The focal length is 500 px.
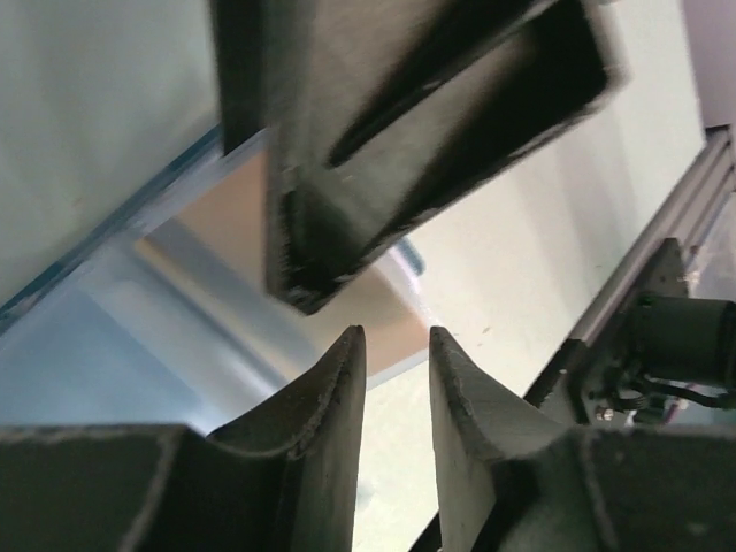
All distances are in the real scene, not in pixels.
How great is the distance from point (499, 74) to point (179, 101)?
0.11m

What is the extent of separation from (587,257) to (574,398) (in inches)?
3.82

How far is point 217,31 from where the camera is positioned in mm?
116

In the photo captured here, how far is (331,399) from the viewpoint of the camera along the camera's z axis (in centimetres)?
9.0

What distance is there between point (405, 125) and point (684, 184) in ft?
1.51

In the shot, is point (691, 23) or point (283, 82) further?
point (691, 23)

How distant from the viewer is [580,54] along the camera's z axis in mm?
89

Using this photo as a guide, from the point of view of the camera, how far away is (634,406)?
1.148 feet

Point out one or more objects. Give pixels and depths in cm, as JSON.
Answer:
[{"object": "small blue folding card holder", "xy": [61, 368], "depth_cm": 13.8}, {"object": "thin flat tan-orange card", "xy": [220, 221], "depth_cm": 16.1}]

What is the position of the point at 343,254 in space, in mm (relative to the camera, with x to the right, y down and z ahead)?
(-5, -5, 106)

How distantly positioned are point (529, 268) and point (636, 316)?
0.406 feet

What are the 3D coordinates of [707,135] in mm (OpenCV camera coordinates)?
(375, -156, 518)

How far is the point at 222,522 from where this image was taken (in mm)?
42

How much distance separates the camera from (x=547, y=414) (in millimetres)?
302

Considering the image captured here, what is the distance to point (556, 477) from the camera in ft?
0.12

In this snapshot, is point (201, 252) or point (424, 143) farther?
point (201, 252)

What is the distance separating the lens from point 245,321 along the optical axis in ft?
0.55

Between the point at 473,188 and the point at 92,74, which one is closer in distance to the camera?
the point at 473,188
